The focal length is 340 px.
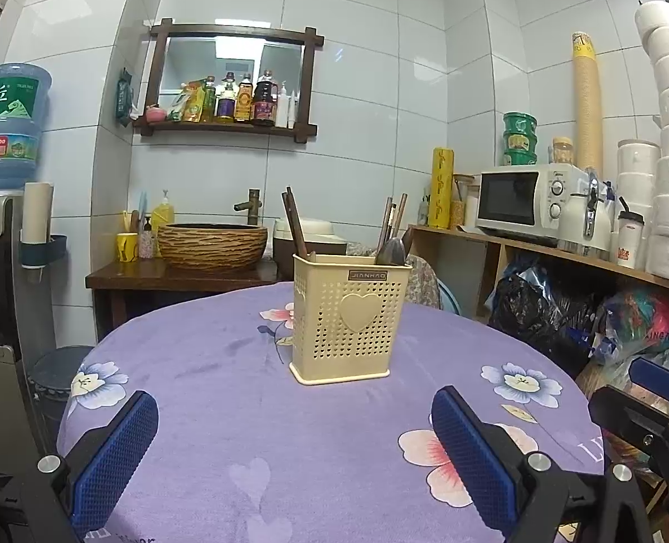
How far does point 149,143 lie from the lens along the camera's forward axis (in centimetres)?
122.5

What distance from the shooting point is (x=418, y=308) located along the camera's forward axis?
816 mm

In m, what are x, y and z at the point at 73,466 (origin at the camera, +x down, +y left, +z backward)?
(0.047, 0.063, -0.055)

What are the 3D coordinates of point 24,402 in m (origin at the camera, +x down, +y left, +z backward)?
(0.367, 0.878, -0.621)

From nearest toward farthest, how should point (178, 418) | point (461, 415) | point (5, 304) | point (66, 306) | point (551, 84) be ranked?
1. point (461, 415)
2. point (178, 418)
3. point (5, 304)
4. point (66, 306)
5. point (551, 84)

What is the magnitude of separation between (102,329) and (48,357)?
23.3cm

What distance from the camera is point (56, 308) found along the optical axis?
0.864 metres

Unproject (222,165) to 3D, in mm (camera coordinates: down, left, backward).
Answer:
(-456, 460, -1341)

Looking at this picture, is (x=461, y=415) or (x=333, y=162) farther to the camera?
(x=333, y=162)

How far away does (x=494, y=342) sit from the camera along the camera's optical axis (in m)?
0.628

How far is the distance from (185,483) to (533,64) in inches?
76.34

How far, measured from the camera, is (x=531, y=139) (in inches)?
43.84

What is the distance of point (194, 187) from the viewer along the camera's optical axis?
1321 mm

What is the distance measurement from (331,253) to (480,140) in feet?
3.091

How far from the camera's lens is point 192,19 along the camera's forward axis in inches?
45.87

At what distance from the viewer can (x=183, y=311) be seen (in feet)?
2.007

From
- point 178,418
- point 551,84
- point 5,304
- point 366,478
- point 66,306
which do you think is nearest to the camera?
point 366,478

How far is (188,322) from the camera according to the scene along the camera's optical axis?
1.853 ft

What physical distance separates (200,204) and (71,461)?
4.646 feet

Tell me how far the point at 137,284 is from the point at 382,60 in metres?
1.480

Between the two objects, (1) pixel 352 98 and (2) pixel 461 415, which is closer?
(2) pixel 461 415

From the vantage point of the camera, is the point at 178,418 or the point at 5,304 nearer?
the point at 178,418

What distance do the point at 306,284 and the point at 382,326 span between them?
4.66 inches
